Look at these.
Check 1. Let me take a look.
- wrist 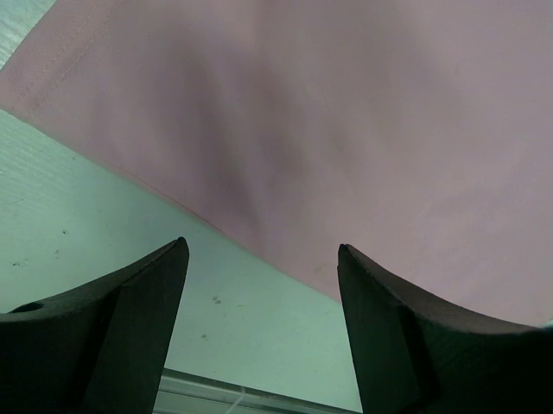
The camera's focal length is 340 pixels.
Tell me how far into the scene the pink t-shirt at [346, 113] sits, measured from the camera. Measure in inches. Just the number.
8.6
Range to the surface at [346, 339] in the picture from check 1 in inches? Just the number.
13.5
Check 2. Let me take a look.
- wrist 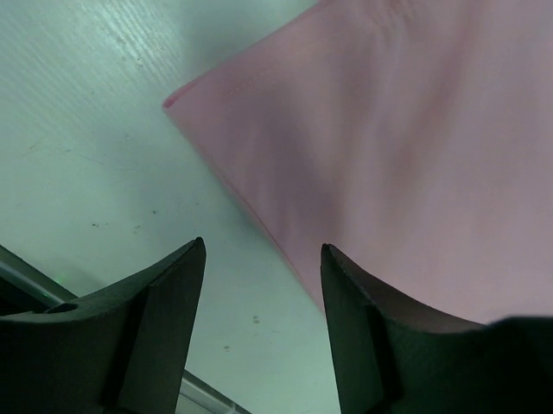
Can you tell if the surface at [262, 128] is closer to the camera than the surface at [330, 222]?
Yes
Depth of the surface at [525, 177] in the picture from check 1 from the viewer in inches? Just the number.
11.8
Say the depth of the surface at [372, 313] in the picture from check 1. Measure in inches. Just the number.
3.8
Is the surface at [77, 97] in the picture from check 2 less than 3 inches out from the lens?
No
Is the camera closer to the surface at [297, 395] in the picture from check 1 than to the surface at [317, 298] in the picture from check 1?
No
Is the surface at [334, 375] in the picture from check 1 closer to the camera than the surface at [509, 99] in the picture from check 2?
No
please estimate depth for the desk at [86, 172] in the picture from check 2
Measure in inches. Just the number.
7.1
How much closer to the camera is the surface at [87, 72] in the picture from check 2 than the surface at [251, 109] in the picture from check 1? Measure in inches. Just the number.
1.8
